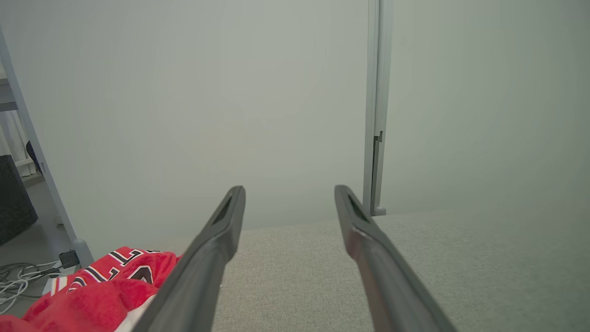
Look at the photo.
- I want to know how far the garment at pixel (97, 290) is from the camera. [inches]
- Approximately 7.9 in
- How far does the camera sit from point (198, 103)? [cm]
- Approximately 62.3 cm
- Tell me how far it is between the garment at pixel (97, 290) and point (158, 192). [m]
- Approximately 0.534 m
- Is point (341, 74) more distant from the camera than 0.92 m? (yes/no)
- No
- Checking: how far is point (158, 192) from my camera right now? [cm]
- Approximately 68.4 cm
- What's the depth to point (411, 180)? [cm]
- Approximately 75.9 cm
